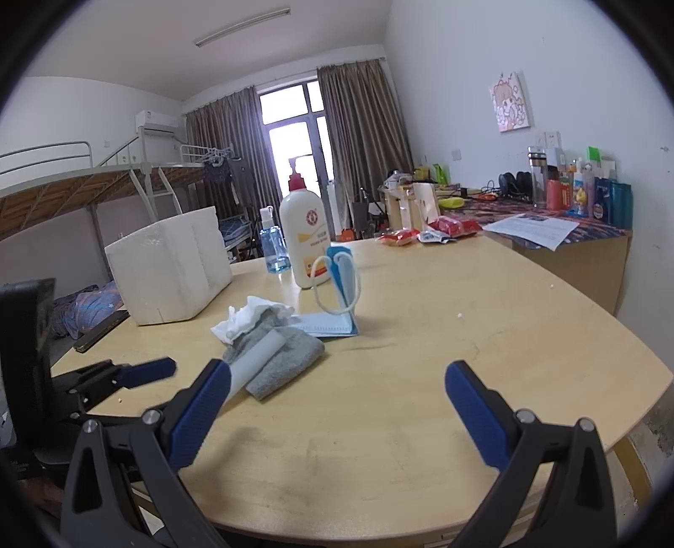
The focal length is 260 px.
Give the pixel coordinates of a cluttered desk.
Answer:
(560, 236)

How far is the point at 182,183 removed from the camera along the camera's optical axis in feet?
9.78

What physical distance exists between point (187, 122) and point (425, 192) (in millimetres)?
4268

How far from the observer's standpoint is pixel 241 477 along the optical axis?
12.2 centimetres

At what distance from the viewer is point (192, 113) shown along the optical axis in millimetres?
3035

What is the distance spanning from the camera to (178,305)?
0.35 metres

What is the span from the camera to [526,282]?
27.6 cm

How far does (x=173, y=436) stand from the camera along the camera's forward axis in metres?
0.06

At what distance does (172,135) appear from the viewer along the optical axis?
2850mm

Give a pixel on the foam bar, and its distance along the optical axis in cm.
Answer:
(257, 354), 21.1 cm

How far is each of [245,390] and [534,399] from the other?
229 mm

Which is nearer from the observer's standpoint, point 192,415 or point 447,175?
point 192,415

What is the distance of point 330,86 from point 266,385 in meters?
3.99

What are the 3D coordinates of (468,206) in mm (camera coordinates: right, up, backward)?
(493, 303, -849)

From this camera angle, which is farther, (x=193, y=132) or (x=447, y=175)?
(x=193, y=132)

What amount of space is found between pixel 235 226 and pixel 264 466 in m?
3.59

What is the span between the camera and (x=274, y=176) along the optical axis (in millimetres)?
3523

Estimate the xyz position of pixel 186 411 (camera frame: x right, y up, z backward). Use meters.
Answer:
(-0.052, -0.043, -0.070)

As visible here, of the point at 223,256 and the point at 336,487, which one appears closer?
the point at 336,487
